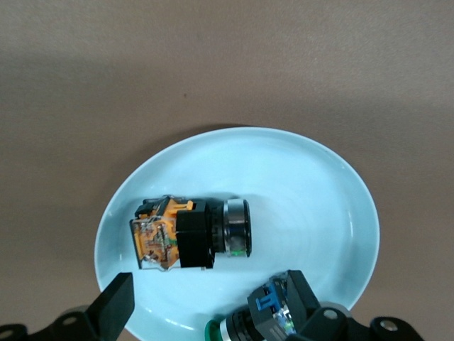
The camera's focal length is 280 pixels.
### right shift needed to reach the switch seen at [186, 234]? True or false?
false

### What's the image-vertical offset of the plate seen at [312, 191] from the gripper's line in the wrist camera? Use a full sentence.
The gripper's vertical error to the plate seen at [312, 191], expressed in its own frame, is 4.9 cm up.

### Which way is the plate seen at [312, 191] from the fingertips, left or right, and how far? Use a full sentence.
The sideways correction needed to align the end effector with the plate seen at [312, 191] is 6.6 cm to the right.

### Which vertical way does the arm shift, in its camera's picture, to aim straight at the switch seen at [186, 234]? Use a full sentence.
To point right at the switch seen at [186, 234], the image-frame shift for the gripper is up.

### How far should the end effector advance along its axis to be level with the plate seen at [312, 191]? Use a full sentence.
The gripper's remaining advance to be level with the plate seen at [312, 191] is 2.3 cm.

